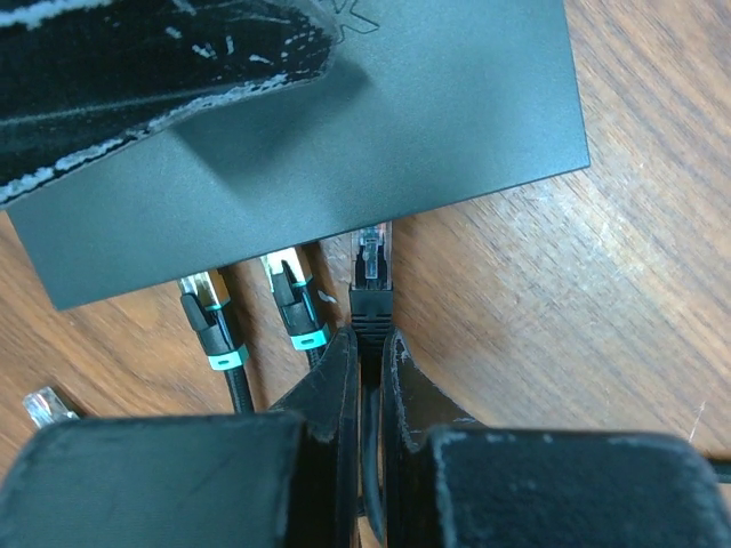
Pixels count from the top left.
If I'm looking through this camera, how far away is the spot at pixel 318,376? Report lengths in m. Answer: 0.101 meters
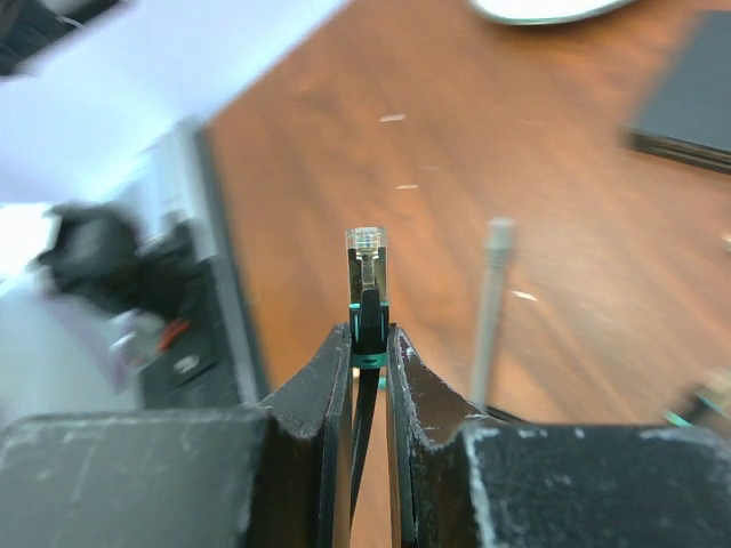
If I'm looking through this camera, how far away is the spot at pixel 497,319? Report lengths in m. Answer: 0.326 meters
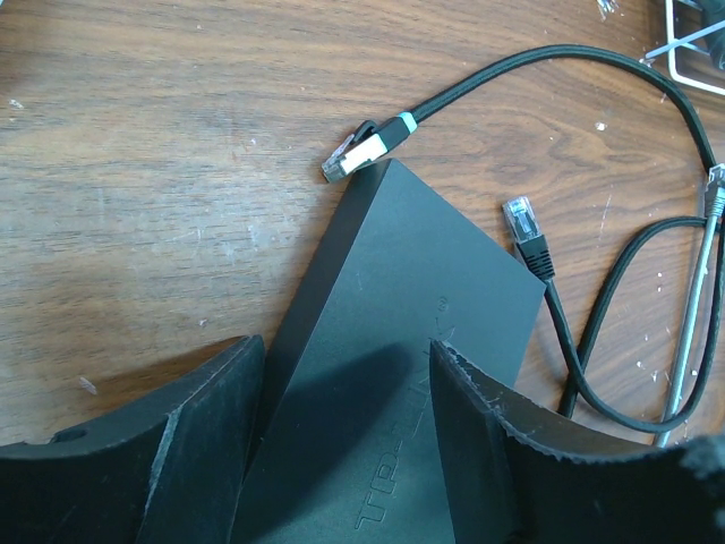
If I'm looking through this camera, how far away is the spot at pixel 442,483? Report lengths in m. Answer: 0.165 meters
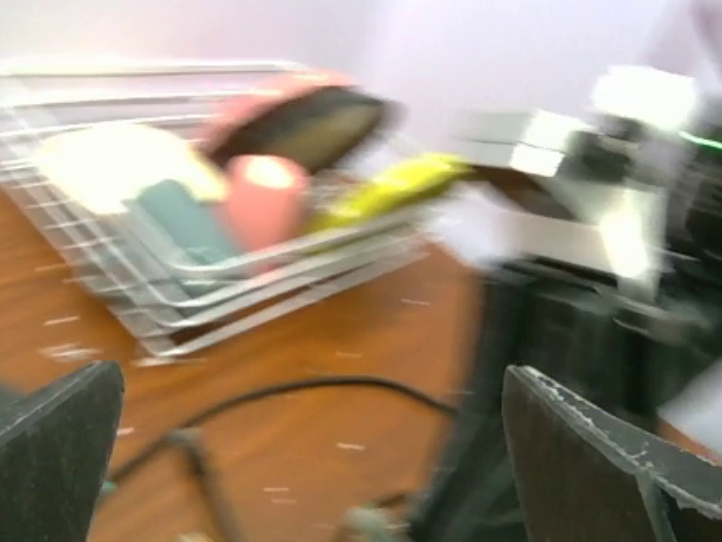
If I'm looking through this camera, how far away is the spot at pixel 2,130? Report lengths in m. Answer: 0.597 meters
